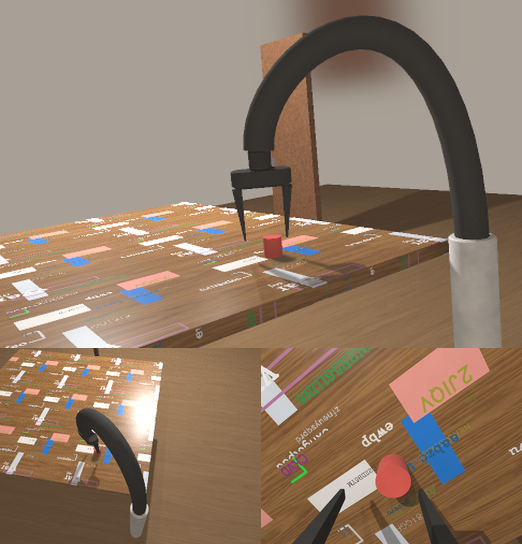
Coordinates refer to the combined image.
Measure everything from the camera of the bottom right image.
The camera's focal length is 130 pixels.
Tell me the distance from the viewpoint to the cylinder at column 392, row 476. 14.7 centimeters
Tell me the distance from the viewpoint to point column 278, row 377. 16.1 centimeters
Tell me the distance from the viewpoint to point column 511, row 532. 21.6 centimeters
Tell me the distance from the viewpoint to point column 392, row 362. 15.8 centimeters
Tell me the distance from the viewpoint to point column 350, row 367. 15.9 centimeters
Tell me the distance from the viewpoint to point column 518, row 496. 20.0 centimeters
